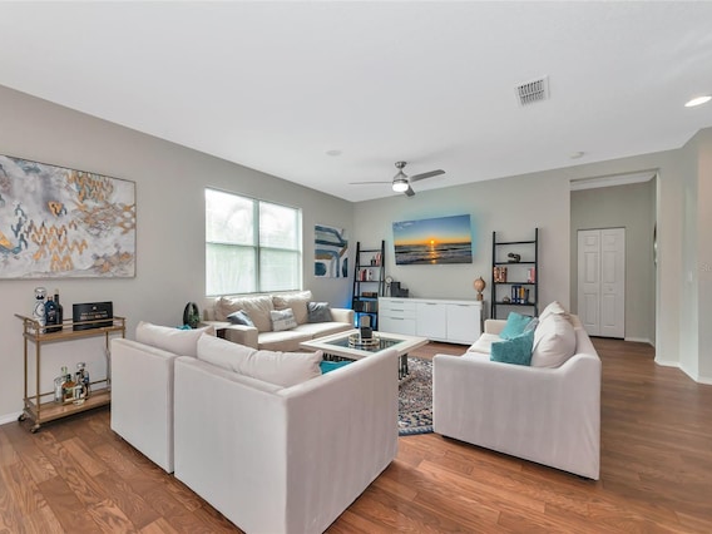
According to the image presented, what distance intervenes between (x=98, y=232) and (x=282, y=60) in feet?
7.79

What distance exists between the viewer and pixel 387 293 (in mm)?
6304

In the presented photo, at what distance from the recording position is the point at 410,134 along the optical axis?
350cm

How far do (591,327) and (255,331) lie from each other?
240 inches

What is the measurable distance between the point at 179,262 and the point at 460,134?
11.6 feet

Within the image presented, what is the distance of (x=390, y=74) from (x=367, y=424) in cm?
241

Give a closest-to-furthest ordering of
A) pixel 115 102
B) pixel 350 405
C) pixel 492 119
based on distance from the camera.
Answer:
pixel 350 405
pixel 115 102
pixel 492 119

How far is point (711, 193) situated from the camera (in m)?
3.65

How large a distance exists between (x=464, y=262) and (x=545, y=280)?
48.0 inches

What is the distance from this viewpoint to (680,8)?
6.17 ft

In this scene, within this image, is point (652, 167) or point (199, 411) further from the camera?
point (652, 167)

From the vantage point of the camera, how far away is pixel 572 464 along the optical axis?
76.4 inches

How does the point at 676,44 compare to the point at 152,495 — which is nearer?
the point at 152,495

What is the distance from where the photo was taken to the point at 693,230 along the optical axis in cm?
380

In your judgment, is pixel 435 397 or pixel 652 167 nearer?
pixel 435 397

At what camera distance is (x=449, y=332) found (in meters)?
5.25

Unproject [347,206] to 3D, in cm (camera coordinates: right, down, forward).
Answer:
(-19, -126, 664)

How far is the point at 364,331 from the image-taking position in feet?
11.2

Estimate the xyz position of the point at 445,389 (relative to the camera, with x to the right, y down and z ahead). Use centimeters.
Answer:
(65, 89, 235)

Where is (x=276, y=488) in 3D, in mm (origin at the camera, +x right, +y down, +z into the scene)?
(-328, 904, 1285)

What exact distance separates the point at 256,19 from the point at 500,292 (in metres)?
4.91

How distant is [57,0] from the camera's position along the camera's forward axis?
1.67m

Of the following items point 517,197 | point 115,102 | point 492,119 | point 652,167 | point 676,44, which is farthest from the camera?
point 517,197
